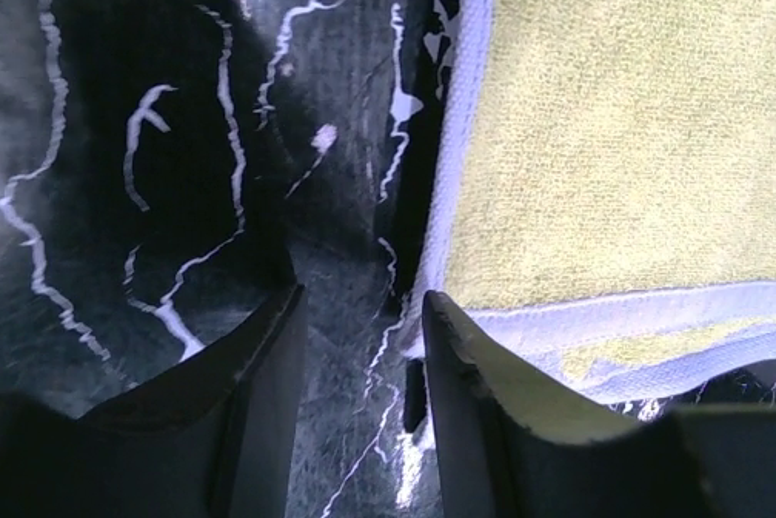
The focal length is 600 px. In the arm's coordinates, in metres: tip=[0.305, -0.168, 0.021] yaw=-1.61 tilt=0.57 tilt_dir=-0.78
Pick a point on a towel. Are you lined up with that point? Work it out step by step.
Towel: at (644, 224)
Spot straight below the gripper: (344, 283)
Gap right in the image ≈ 0.095 m
Gap up in the image ≈ 0.005 m
Image right, in the arm's axes = (cos(yaw), sin(yaw)) = (cos(-1.61), sin(-1.61)) = (-0.039, -0.999)
Image up, in the arm's axes = (-sin(yaw), cos(yaw)) = (0.999, -0.039)
Move = gap right × image right + gap up × image up = 0.095 × (-0.039, -0.999) + 0.005 × (0.999, -0.039) = (0.001, -0.095) m
Goal = tip + move = (0.305, -0.168) + (0.001, -0.095) = (0.306, -0.263) m
Length of the move = √(0.001² + (-0.095)²) = 0.095 m
Lined up (within 0.02 m)? 0.095 ≥ 0.02, so no
